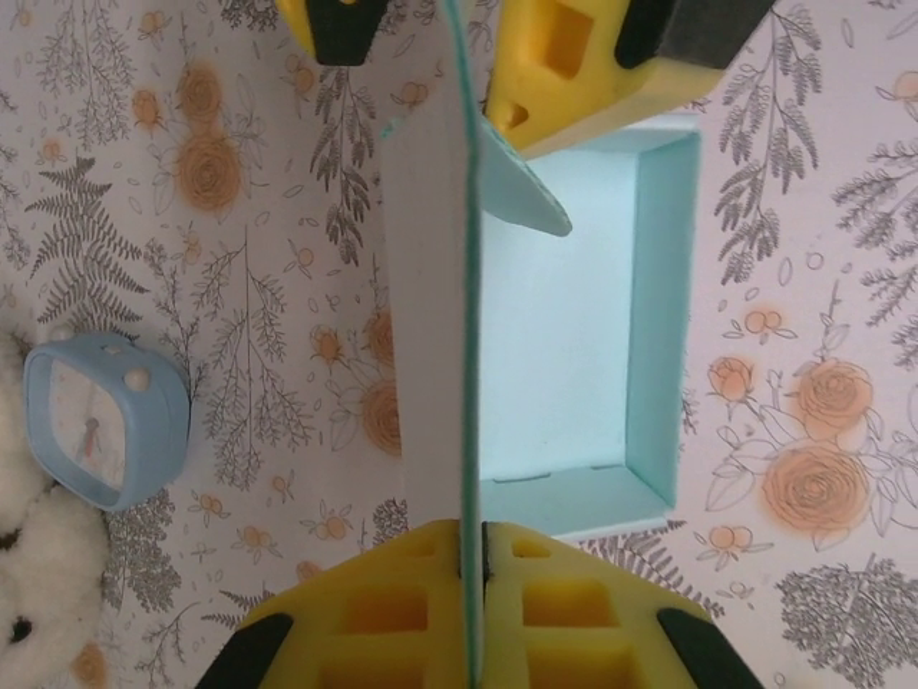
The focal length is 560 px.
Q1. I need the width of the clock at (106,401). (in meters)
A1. Around 0.096 m.

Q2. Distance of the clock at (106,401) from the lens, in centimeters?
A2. Around 31.0 cm.

